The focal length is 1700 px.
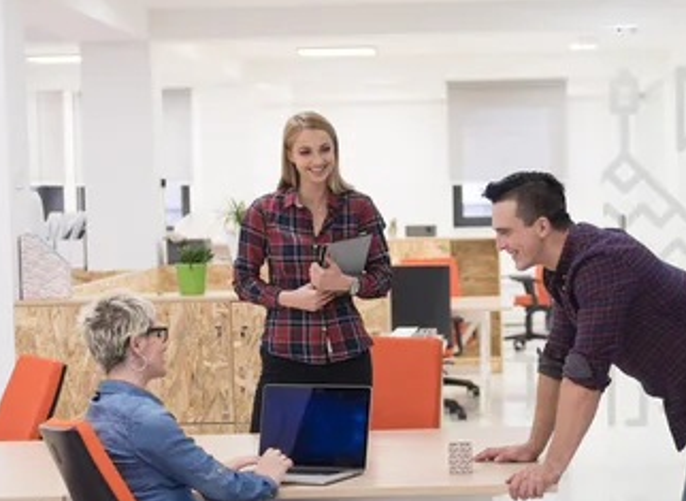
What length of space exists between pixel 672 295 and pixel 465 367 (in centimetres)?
940

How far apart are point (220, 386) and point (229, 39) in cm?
424

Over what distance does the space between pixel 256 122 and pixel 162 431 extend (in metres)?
14.3

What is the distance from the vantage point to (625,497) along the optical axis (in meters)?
8.43

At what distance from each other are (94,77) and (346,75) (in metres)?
5.44

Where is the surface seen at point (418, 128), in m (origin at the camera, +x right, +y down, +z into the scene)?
(0.85, -1.37, 19.15)

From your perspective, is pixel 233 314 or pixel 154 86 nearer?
pixel 233 314

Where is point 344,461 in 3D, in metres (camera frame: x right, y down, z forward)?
(0.00, 0.57, 4.61)

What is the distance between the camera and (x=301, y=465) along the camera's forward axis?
4658mm

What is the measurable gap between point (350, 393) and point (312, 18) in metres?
6.79

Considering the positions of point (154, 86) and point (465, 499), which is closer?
point (465, 499)

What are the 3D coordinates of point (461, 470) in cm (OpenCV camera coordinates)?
(32, 59, 454)

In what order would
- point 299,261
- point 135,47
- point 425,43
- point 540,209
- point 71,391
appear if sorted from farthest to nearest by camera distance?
point 425,43
point 135,47
point 71,391
point 299,261
point 540,209

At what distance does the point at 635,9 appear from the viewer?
11.2m

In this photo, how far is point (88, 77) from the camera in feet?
36.3

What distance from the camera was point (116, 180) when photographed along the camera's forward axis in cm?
1102

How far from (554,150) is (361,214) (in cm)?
1213

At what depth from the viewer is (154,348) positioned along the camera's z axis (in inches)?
173

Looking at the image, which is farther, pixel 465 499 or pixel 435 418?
pixel 435 418

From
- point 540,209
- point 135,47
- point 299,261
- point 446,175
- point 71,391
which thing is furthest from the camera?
point 446,175

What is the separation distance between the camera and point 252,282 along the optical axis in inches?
221

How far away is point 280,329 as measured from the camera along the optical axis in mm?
5521

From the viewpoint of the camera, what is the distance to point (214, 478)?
4210 mm
